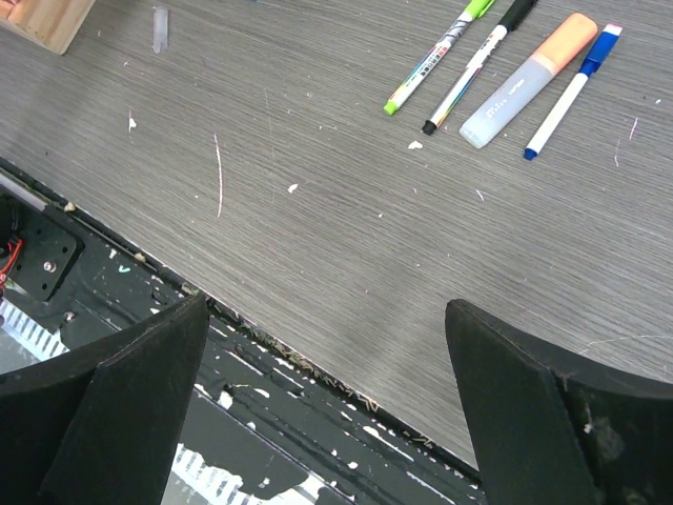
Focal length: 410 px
Query: please estimate depth for the blue-ended pen located at (608, 37)
No need to be exact. Don't use digits.
Result: Twenty-nine centimetres.
Query: please estimate depth for the green-ended pen located at (431, 60)
No need to be exact. Don't use digits.
Result: Thirty-three centimetres.
Query: please estimate depth for the orange-capped highlighter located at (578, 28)
No need to be exact. Don't use digits.
Result: Twenty-nine centimetres.
Query: How far should the hand move laterally to line up with the green-ended pen located at (431, 60)? No need to be exact. Don't use digits.
Result: Eight centimetres right.
Query: Left/right offset of the blue-ended pen located at (608, 37) with respect to the end effector? No need to be exact. Don't use digits.
Result: Twenty centimetres right.
Query: Left/right offset of the orange-capped highlighter with respect to the end effector? No need to be exact. Don't use digits.
Result: Eighteen centimetres right.
